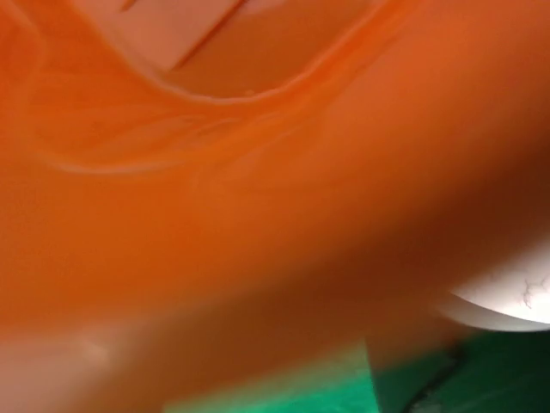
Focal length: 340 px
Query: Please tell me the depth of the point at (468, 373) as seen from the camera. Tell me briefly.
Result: It's 6.2 centimetres away.
